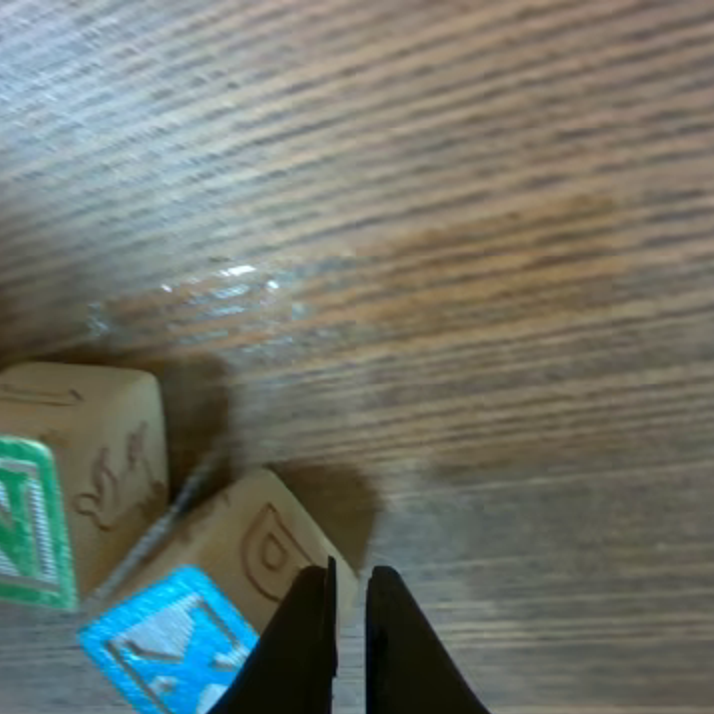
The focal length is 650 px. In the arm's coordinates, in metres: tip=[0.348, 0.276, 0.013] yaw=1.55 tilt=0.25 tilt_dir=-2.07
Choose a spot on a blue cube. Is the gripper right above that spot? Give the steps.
Blue cube: at (175, 645)
Going straight down, the gripper lands at: (379, 511)
Gap right in the picture ≈ -0.026 m
Gap up in the picture ≈ -0.010 m
Picture right, in the arm's axes = (cos(yaw), sin(yaw)) = (cos(1.55), sin(1.55)) = (0.021, 1.000)
Picture up, in the arm's axes = (-sin(yaw), cos(yaw)) = (-1.000, 0.021)
Move = gap right · picture right + gap up · picture up = -0.026 · (0.021, 1.000) + (-0.010) · (-1.000, 0.021) = (0.009, -0.026) m
Goal = tip + move = (0.348, 0.276) + (0.009, -0.026) = (0.357, 0.250) m
Distance to move = √(0.009² + (-0.026)²) = 0.028 m
Lined up (within 0.02 m)? 0.028 ≥ 0.02, so no
